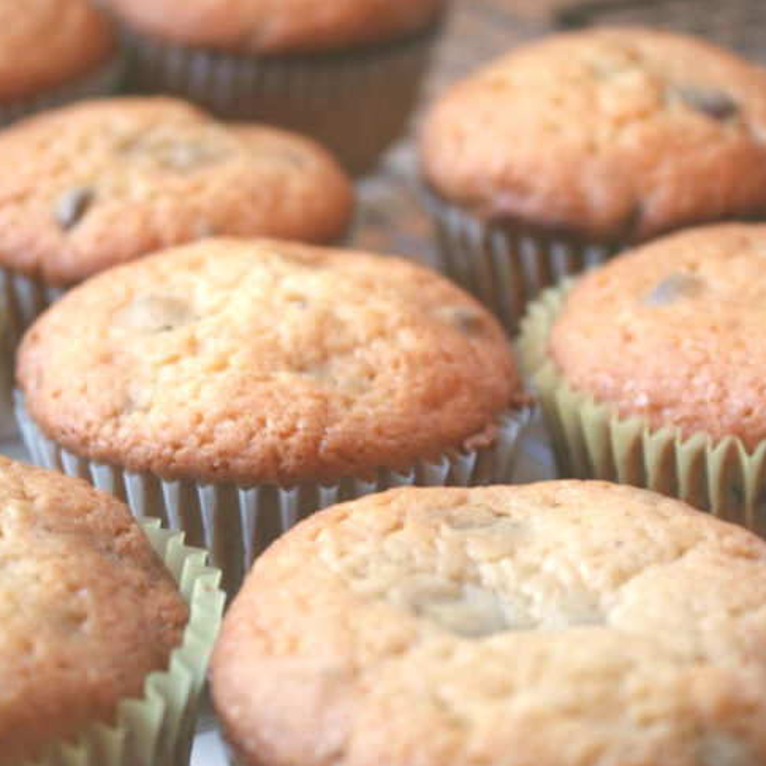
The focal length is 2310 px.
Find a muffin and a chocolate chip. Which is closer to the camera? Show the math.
Muffin: at (268, 386), depth ≈ 30.1 cm
Chocolate chip: at (708, 102), depth ≈ 37.4 cm
Comparison: 30.1 < 37.4
Closer to the camera: muffin
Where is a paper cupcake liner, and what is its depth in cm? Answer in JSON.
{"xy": [266, 505], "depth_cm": 29.9}
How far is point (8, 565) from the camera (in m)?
0.265
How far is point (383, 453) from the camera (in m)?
0.299
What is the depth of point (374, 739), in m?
0.240
